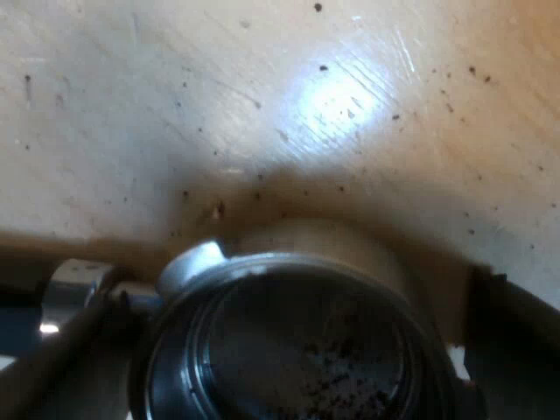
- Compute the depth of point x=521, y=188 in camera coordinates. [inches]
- about 4.3 inches
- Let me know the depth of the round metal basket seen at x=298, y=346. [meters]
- about 0.122 meters
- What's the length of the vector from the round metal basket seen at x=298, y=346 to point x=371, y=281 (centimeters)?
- about 3.3 centimeters
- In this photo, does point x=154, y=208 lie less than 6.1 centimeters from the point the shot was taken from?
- nope
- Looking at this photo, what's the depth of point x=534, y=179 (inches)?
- about 4.3 inches
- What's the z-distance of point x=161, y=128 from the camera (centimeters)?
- about 12.1 centimeters
